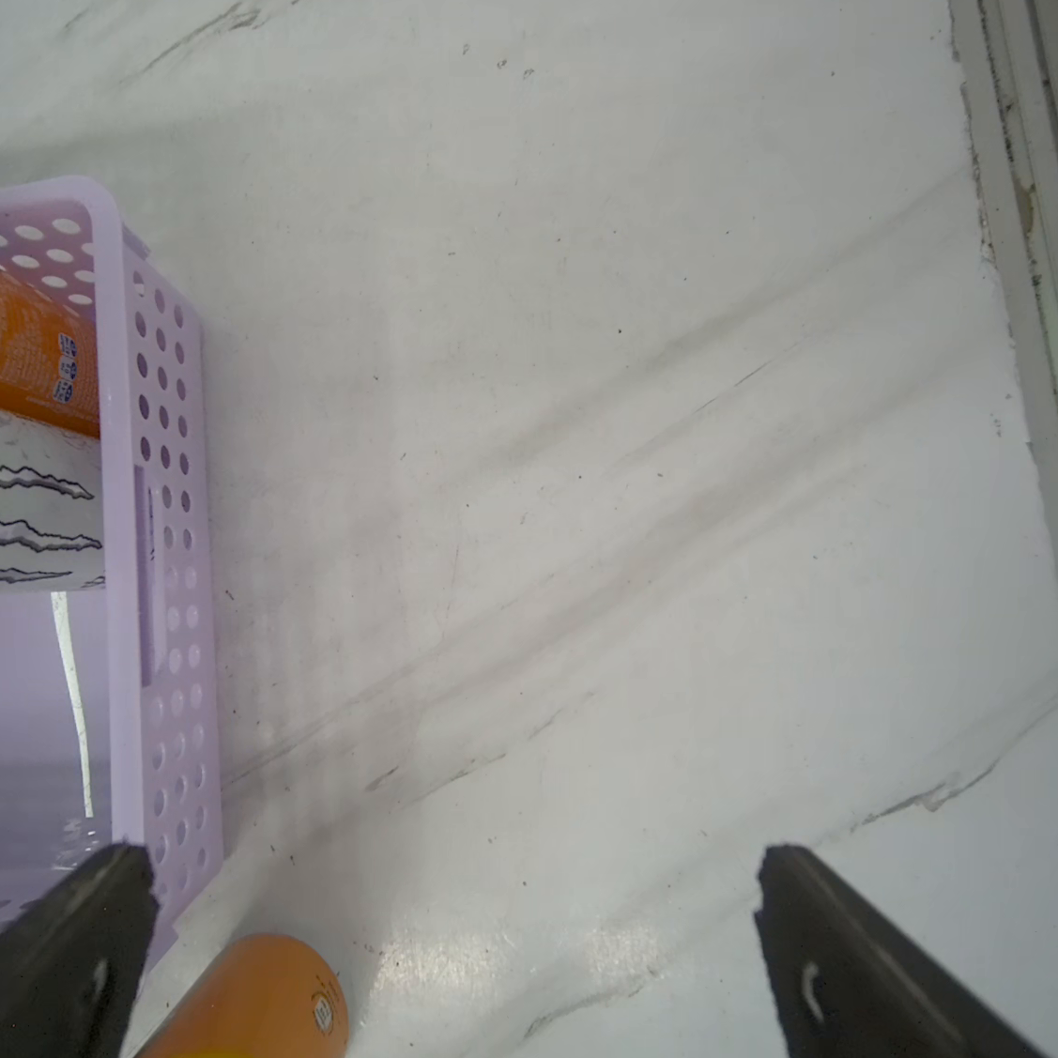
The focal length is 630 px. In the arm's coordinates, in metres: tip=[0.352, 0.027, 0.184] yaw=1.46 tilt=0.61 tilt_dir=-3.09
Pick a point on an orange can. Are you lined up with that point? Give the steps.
Orange can: at (256, 1026)
Where the gripper would land if lowered vertically: (504, 711)
Gap right in the image ≈ -0.080 m
Gap up in the image ≈ -0.089 m
Image right, in the arm's axes = (cos(yaw), sin(yaw)) = (cos(1.46), sin(1.46)) = (0.111, 0.994)
Image up, in the arm's axes = (-sin(yaw), cos(yaw)) = (-0.994, 0.111)
Move = gap right · image right + gap up · image up = -0.080 · (0.111, 0.994) + (-0.089) · (-0.994, 0.111) = (0.080, -0.089) m
Target = tip + move = (0.352, 0.027) + (0.080, -0.089) = (0.432, -0.062) m
Length of the move = √(0.080² + (-0.089)²) = 0.120 m
Lined up (within 0.02 m)? 0.120 ≥ 0.02, so no
